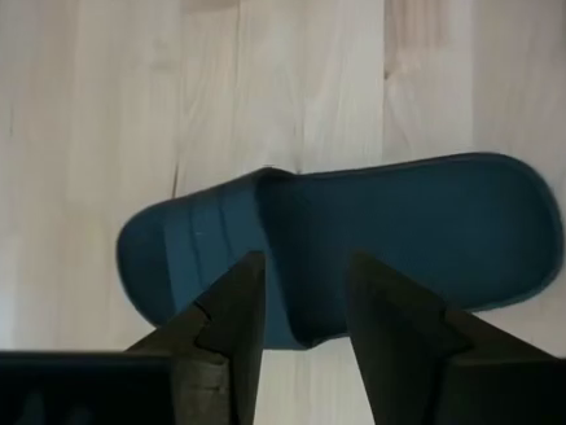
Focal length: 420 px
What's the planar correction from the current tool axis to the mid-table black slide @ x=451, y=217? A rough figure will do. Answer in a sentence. In the end effector's frame, pointing the fingers straight at the mid-table black slide @ x=451, y=217 calls for a shift of 3 inches to the right and 1 inch down.
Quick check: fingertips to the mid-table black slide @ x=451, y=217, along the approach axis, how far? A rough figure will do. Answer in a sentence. For the fingertips to be even with the mid-table black slide @ x=451, y=217, the arm must advance 4 inches.
